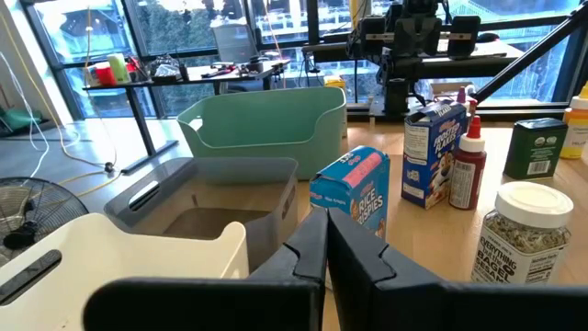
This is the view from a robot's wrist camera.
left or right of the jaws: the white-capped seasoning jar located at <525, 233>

right

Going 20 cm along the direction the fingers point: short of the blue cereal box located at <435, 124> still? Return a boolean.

true

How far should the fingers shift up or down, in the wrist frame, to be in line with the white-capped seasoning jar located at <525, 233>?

down 6.0 cm

